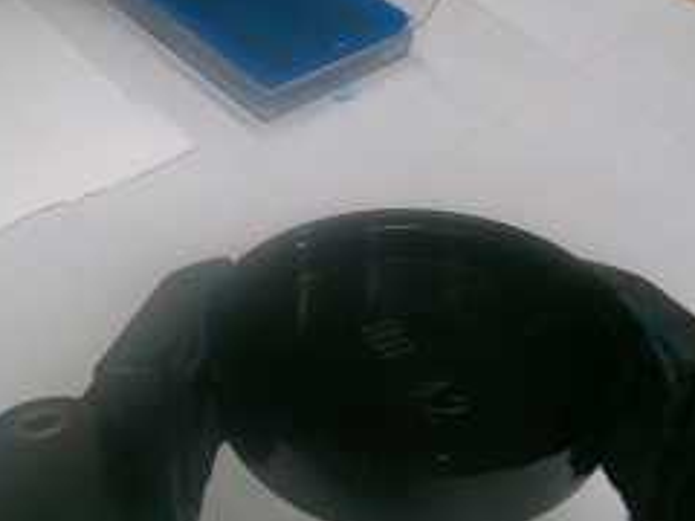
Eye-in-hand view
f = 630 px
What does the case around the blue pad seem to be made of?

Clear plastic

Report the point-to-point distance between point (x=377, y=409) and point (x=50, y=392). In meters, please.

Approx. 0.09 meters

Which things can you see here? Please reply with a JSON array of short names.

["round glossy black object", "black gripper fingers", "blue pad in a clear case", "white paper with a torn edge", "white surface"]

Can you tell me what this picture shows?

A round, shiny black object sits between two black gripper fingers above a white surface, with a blue pad in a clear case and a torn-edged piece of white paper beyond it.

Based on this photo, what's the distance between the black round cap at (x=409, y=406) and point (x=1, y=337)? In meters, please.

Approx. 0.11 meters

